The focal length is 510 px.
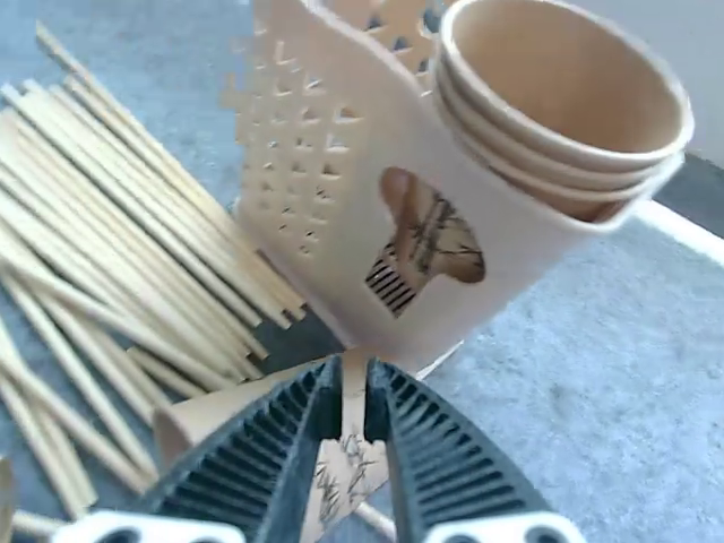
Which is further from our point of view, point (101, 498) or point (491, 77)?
point (101, 498)

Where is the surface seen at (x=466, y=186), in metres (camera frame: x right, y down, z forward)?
(0.025, -0.024, 0.142)

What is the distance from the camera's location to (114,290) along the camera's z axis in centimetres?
23.7

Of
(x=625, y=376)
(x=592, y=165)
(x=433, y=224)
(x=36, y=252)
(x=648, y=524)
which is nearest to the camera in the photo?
(x=592, y=165)

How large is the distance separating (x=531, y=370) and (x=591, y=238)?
175mm

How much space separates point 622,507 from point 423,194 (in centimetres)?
21.2

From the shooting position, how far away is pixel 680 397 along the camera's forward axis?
316mm

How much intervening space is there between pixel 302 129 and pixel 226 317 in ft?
0.345

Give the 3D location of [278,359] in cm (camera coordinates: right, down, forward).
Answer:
(-4.7, 4.2, 24.8)

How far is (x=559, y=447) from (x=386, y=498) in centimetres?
10.1

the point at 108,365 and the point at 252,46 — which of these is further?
the point at 108,365

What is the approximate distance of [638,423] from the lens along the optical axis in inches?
11.65

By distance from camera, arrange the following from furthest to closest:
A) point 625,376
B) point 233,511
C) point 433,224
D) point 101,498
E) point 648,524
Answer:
point 625,376
point 648,524
point 101,498
point 433,224
point 233,511

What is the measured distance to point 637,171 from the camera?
12.7 cm

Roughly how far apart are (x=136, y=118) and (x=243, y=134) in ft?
0.353

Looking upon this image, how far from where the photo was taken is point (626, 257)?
1.186 ft

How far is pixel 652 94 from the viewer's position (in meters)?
0.153

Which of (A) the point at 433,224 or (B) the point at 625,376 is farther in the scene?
(B) the point at 625,376

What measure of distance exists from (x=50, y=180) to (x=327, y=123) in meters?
0.165

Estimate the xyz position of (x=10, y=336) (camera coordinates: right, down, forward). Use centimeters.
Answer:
(-15.5, 2.7, 21.6)

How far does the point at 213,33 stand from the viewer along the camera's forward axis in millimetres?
347

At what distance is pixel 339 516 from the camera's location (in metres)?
0.176

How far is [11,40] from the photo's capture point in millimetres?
292
